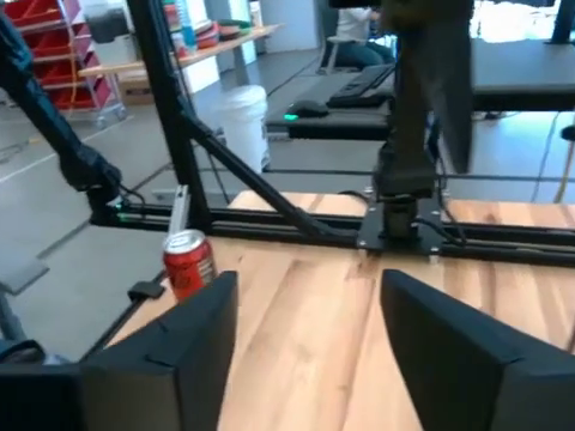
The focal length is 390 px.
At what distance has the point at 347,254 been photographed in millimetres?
637

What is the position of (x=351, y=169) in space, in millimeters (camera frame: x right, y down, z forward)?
(475, -343, 2907)

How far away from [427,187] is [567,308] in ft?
0.746

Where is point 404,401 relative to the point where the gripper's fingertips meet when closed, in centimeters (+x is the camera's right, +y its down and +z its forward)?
(11.5, 17.6, 29.6)

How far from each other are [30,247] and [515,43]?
110.53 inches

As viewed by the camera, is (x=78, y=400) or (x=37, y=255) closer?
(x=78, y=400)

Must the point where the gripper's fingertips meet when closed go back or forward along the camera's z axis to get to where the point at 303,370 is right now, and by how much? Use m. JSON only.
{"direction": "forward", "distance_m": 0.343}

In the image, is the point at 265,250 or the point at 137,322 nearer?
the point at 137,322

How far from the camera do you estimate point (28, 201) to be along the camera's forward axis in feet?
10.245

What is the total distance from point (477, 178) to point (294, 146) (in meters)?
1.545

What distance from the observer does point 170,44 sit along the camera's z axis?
0.591 m

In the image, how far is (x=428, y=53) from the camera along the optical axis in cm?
15.3

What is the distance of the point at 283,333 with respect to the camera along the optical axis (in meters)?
0.505

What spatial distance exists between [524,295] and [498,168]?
2.491 m

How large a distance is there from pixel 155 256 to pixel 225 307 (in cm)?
226.7

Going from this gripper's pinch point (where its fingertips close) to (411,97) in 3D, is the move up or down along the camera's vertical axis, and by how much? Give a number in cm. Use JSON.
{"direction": "up", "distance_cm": 16.2}

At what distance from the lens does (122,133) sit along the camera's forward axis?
13.865 feet

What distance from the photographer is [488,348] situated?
0.063 meters

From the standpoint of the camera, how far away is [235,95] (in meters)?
2.892

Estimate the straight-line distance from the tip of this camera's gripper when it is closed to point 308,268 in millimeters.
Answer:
511

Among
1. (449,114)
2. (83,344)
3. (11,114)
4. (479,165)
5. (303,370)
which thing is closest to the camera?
(449,114)

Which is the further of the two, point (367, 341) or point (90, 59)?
point (90, 59)

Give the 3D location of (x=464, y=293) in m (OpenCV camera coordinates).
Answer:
(0.239, 0.107, 0.529)

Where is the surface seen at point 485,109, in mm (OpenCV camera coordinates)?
(448, -239, 883)

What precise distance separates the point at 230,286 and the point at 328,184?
268.4 centimetres

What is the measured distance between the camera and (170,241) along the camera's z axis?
1.646 ft

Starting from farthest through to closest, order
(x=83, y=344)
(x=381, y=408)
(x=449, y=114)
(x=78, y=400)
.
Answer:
(x=83, y=344) > (x=381, y=408) > (x=449, y=114) > (x=78, y=400)
